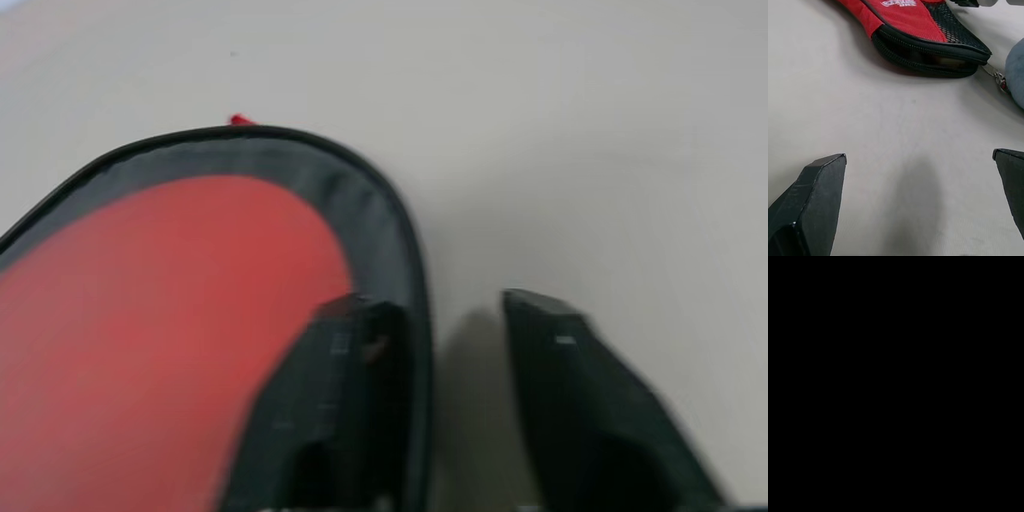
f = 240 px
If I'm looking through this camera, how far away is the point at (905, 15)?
From the lens, the point at (905, 15) is about 20.0 cm away.
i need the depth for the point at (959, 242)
The depth of the point at (959, 242) is 11.4 cm.
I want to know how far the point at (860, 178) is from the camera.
From the lens, the point at (860, 178) is about 12.1 cm away.
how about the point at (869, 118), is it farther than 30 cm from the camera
Nope
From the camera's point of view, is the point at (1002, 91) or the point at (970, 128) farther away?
Of the two, the point at (970, 128) and the point at (1002, 91), the farther is the point at (1002, 91).
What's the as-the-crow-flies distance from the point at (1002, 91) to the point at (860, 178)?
From the point at (1002, 91) to the point at (860, 178) it is 16.7 cm.
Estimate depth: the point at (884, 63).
Relative to the camera, the point at (884, 63) sits at a depth of 18.9 cm.
